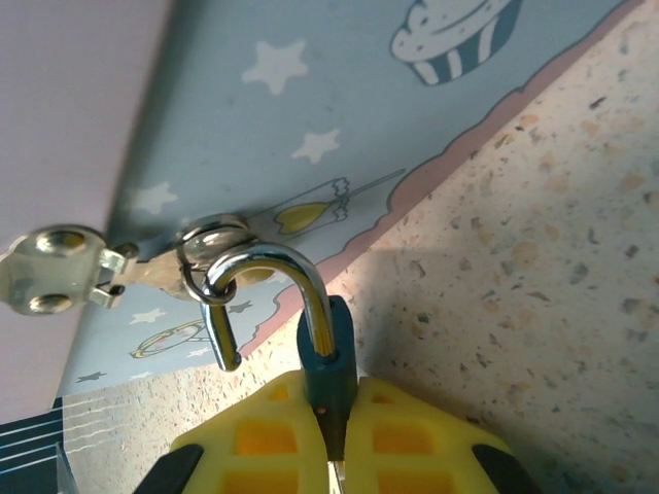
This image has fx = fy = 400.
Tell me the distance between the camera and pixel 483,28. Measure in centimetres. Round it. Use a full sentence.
The scene depth at pixel 483,28 is 5 cm.
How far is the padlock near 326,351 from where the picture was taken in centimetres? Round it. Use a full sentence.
Seen from the camera, the padlock near 326,351 lies at a depth of 8 cm.
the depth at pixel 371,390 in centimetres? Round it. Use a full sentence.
Pixel 371,390 is at a depth of 8 cm.
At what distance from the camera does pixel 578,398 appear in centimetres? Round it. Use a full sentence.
The scene depth at pixel 578,398 is 6 cm.
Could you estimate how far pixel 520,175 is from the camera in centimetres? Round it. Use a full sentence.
In camera coordinates, pixel 520,175 has a depth of 7 cm.
